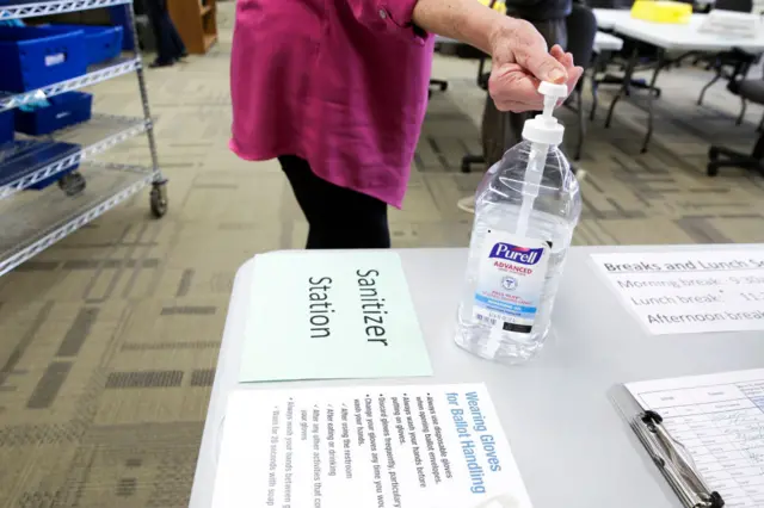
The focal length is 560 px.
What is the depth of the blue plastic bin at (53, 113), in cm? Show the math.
Edges: (14, 127), (92, 101)
Real span ≈ 32.8 cm
Span in pixels = √((92 - 14)² + (127 - 101)²) = 82 px
Distance = focal length · real span / span in pixels = 560 · 32.8 / 82 = 224.0 cm
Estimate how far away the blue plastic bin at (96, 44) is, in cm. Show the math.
Edges: (40, 26), (123, 29)
Real span ≈ 31.4 cm
Span in pixels = √((123 - 40)² + (29 - 26)²) = 83 px
Distance = focal length · real span / span in pixels = 560 · 31.4 / 83 = 211.9 cm
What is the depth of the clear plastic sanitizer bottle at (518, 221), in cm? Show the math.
Edges: (546, 81), (504, 361)
Real span ≈ 31.8 cm
Span in pixels = √((546 - 504)² + (361 - 81)²) = 283 px
Distance = focal length · real span / span in pixels = 560 · 31.8 / 283 = 62.9 cm
